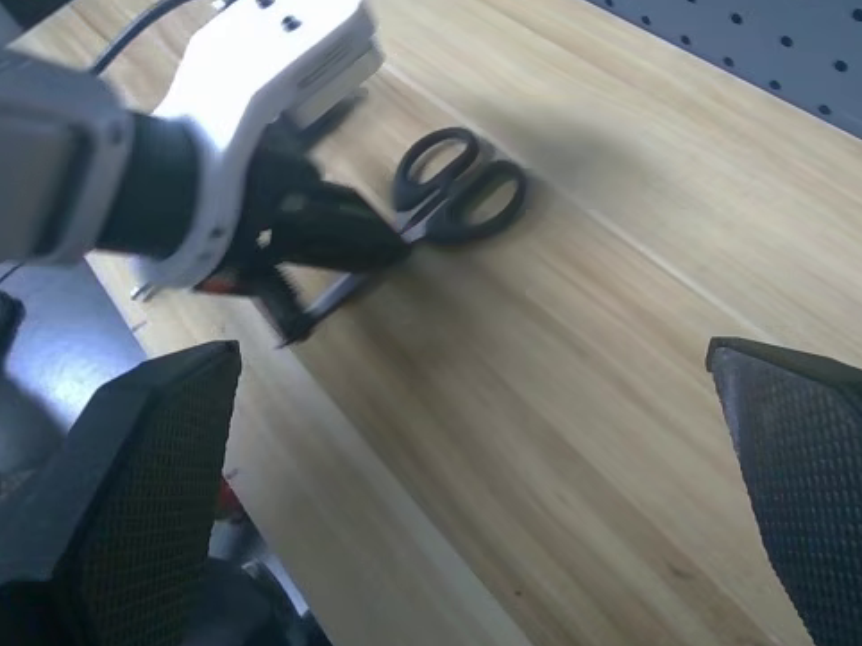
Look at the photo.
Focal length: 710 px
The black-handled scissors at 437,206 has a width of 2.5 inches.
